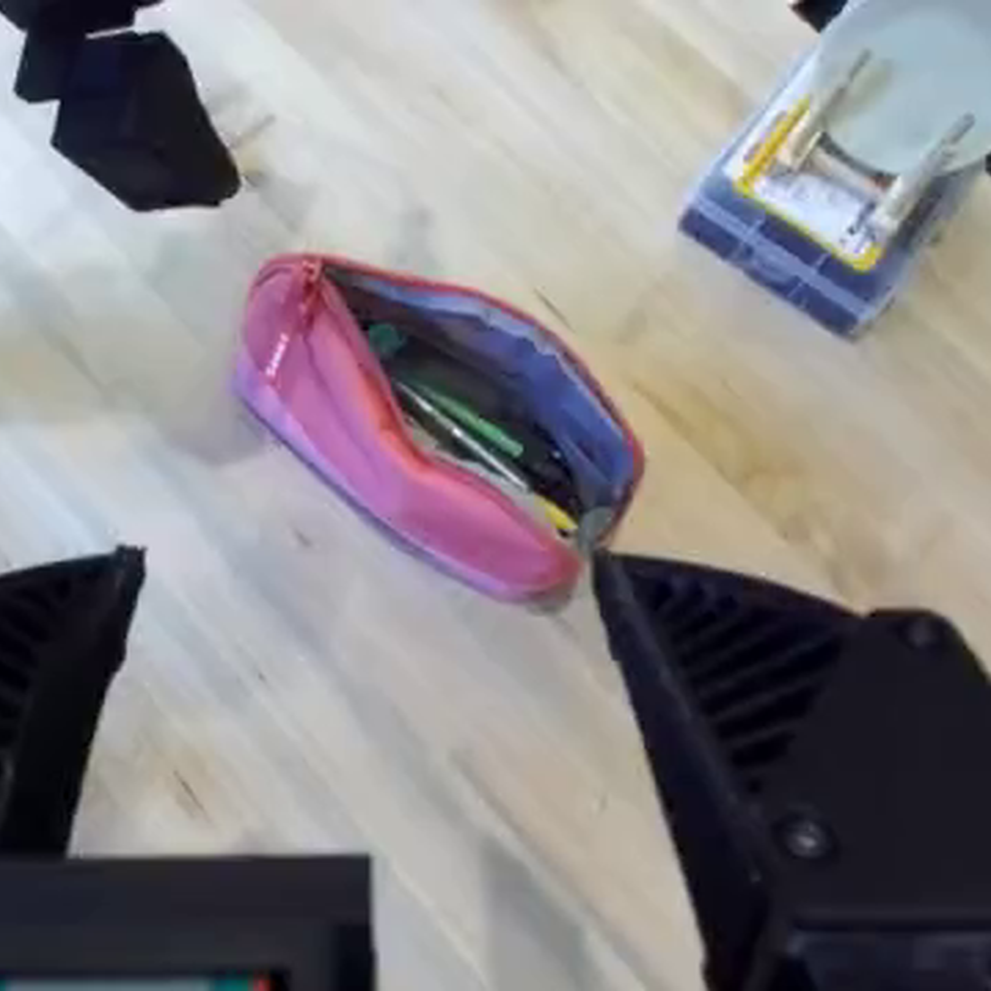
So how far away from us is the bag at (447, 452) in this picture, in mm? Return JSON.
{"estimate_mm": 522}
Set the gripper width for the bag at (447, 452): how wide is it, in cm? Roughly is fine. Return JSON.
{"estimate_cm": 13}
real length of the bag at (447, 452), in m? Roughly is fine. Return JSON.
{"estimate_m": 0.23}
